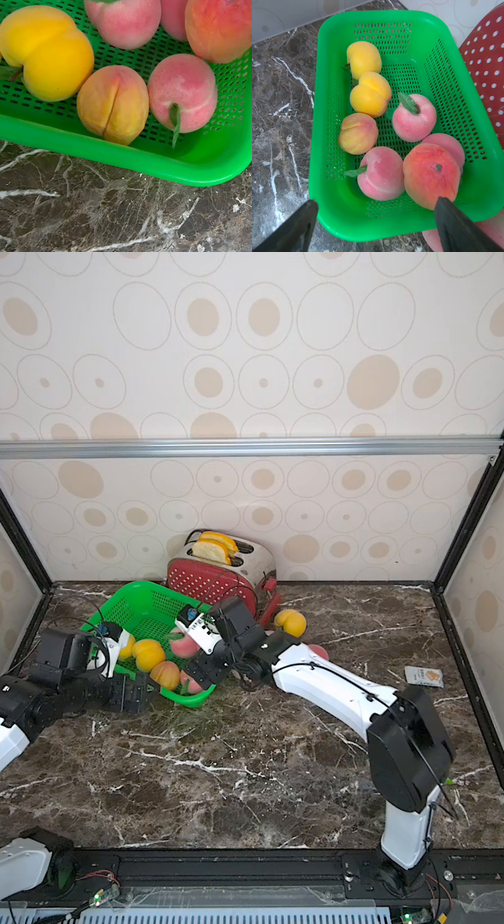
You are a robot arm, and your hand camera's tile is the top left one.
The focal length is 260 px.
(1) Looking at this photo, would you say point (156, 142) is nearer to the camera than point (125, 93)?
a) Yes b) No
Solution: b
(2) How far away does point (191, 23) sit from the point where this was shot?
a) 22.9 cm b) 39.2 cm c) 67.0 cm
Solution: a
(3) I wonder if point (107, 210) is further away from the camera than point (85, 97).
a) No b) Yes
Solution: b
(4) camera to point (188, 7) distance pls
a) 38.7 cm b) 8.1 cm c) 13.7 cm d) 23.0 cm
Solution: d
